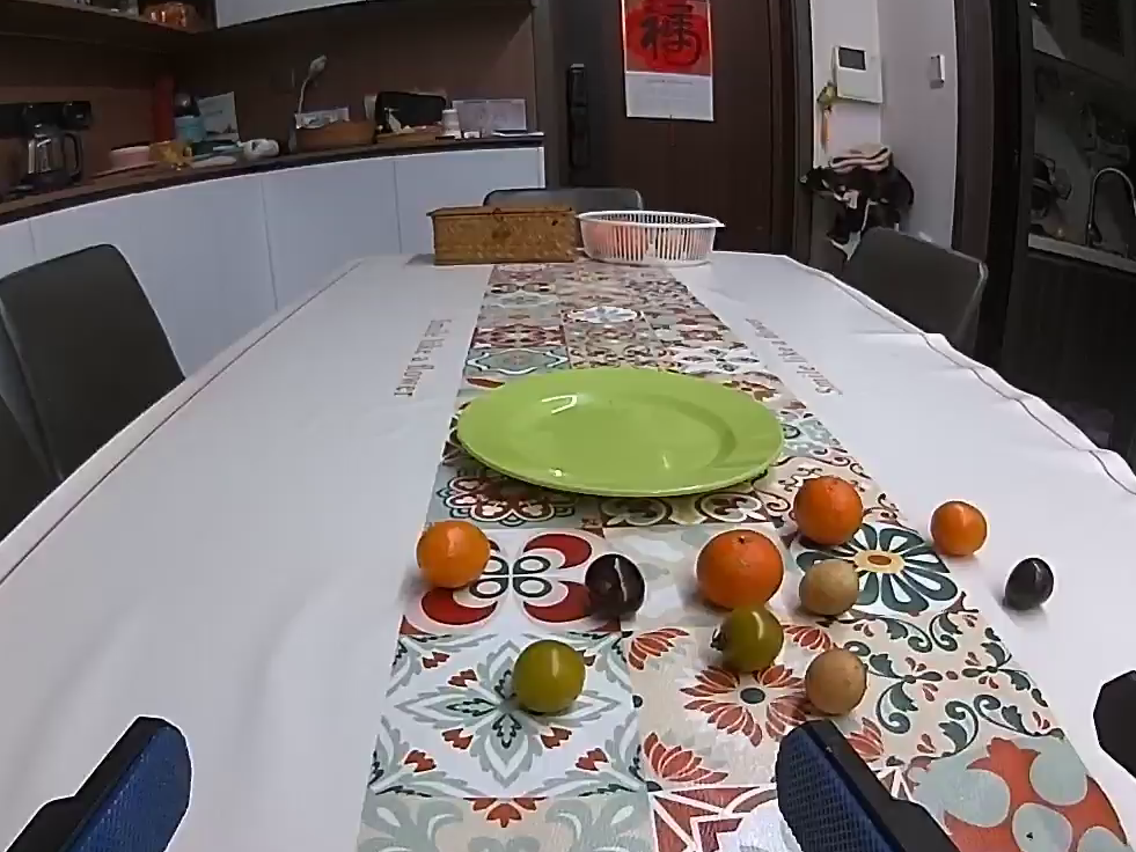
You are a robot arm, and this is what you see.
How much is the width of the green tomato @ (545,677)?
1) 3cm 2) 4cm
1)
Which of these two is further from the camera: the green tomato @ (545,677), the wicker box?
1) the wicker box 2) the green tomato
1)
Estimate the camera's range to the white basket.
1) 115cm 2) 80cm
1)
